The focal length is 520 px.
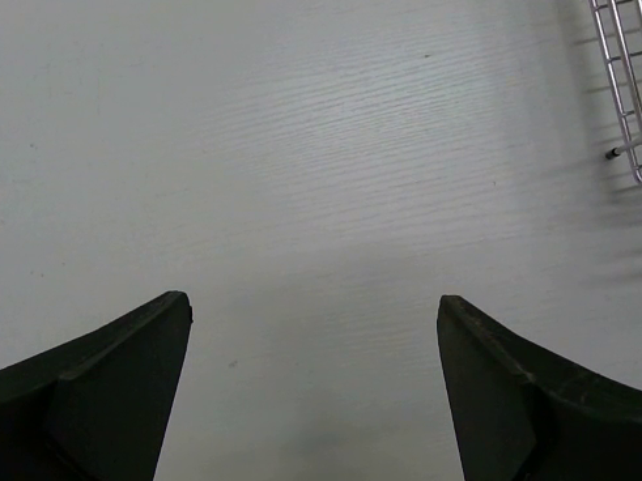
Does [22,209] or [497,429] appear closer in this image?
[497,429]

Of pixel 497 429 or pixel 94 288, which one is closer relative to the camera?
pixel 497 429

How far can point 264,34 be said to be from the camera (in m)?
0.317

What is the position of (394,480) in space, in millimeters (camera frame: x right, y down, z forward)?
(44, 143, 302)

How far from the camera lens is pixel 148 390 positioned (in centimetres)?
11.9

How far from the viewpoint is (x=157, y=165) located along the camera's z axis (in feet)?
1.047

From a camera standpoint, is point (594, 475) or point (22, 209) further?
point (22, 209)

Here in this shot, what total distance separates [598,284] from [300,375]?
0.605ft

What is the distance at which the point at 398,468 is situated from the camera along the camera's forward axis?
30.2 cm

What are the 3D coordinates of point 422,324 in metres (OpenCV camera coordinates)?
(0.061, 0.050, 0.304)

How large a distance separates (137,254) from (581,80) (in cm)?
28.7

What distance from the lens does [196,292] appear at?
1.031 ft

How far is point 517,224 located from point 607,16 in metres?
0.136

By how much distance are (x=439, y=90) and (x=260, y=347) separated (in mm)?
188

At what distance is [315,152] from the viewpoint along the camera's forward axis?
0.312 metres

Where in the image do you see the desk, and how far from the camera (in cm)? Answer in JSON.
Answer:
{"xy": [313, 126], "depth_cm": 31.2}

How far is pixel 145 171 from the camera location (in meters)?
0.319

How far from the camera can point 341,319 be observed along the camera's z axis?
0.307 m
